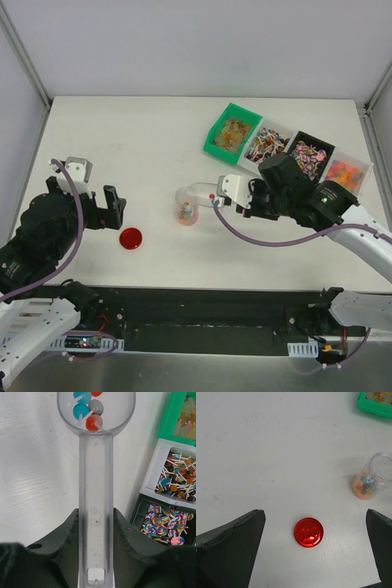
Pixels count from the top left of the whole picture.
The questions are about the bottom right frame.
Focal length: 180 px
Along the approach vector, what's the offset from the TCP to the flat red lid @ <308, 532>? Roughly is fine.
That'd be 4 in.
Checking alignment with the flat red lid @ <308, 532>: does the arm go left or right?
Pretty sure it's left.
